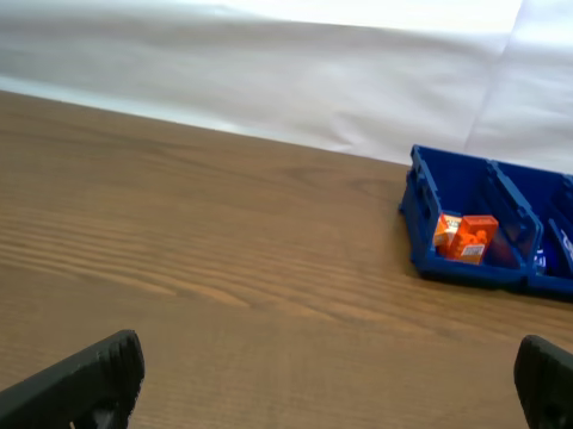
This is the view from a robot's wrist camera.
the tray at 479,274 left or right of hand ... right
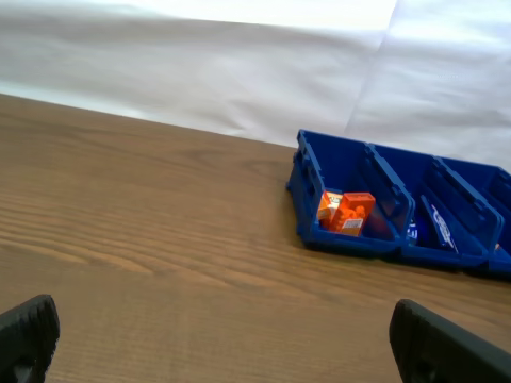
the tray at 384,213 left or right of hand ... right
